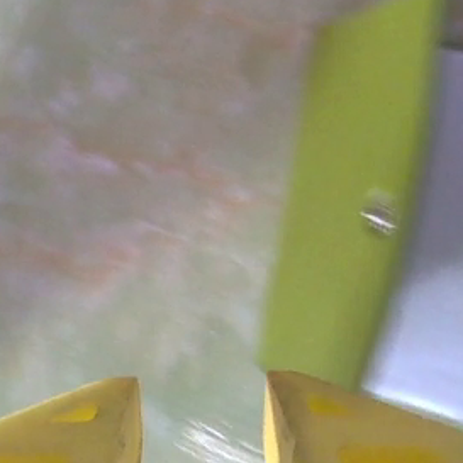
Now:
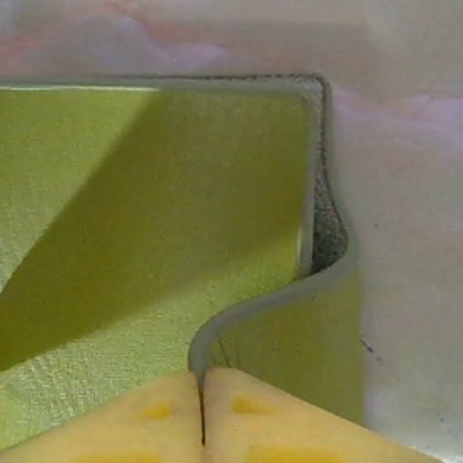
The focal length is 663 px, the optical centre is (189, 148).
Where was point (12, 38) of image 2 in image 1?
[334, 17]
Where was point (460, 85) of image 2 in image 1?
out of view
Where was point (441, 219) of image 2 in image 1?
out of view
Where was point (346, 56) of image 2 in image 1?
out of view
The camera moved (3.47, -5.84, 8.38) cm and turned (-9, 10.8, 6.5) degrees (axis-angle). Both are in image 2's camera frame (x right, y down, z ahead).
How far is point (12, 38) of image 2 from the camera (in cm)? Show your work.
In image 1: (334, 17)
Lens distortion: small
Corrected for the turn = (334, 17) rotated by (9, -10.8, -6.5) degrees = (188, -101)
Shift in x = 188 - 12 = 176 px
Pixels from centre = 188 - 189 = -1 px
Depth = (focal length × move right - pixels from centre × move ahead) / shift = (663 × 3.47 - (-1) × 8.38) / 176 = (2300.61 - (-8.38)) / 176 = 2308.99 / 176 = 13.1 cm
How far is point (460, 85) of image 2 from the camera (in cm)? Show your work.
In image 1: out of view, so can't triangulate
Estimated depth ≈ 10.4 cm
